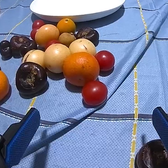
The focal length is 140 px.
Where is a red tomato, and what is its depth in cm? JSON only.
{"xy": [94, 93], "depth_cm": 15.4}
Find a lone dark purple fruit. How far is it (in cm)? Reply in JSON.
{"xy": [154, 161], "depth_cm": 10.1}
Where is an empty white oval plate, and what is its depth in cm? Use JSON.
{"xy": [77, 2], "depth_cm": 38.0}
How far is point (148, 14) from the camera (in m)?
0.330
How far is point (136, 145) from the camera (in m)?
0.132
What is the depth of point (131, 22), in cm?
30.3
